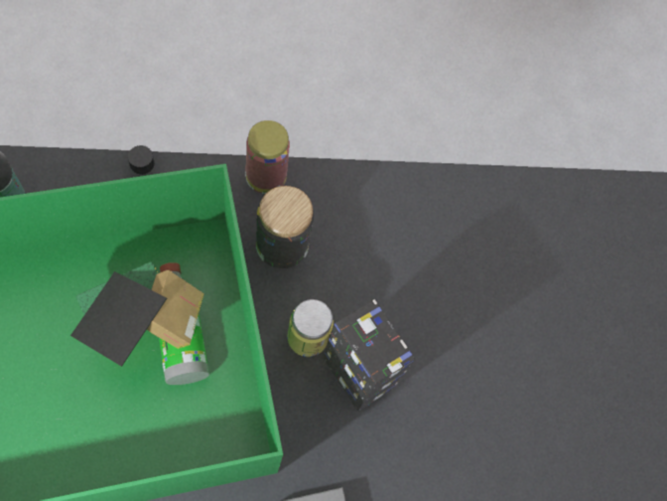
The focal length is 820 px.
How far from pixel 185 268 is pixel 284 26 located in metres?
1.28

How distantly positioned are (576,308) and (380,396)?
34.6cm

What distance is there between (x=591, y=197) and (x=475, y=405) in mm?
411

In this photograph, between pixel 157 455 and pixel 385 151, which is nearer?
pixel 157 455

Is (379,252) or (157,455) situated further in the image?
(379,252)

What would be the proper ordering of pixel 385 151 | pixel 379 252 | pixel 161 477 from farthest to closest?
pixel 385 151 → pixel 379 252 → pixel 161 477

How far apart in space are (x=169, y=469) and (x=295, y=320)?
0.27 m

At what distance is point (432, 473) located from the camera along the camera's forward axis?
1.16 m

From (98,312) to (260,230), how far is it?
0.25m

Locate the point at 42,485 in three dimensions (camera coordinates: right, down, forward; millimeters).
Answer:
(-393, 317, 1092)

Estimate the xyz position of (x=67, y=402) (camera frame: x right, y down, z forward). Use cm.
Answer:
(-37.3, 21.3, 113.8)

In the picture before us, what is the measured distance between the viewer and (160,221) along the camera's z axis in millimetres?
1228

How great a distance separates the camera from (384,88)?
7.454ft

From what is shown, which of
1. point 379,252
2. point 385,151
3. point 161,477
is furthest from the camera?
point 385,151

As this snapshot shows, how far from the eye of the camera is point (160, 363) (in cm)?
117.2

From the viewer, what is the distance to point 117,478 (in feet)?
3.63

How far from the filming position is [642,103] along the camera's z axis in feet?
7.68

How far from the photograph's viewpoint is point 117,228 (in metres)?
1.22

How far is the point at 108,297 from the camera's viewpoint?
108.9 cm

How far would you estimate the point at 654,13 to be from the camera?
2473mm

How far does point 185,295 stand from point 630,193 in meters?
0.76

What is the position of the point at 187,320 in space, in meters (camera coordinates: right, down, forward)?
(-0.197, 0.094, 1.092)
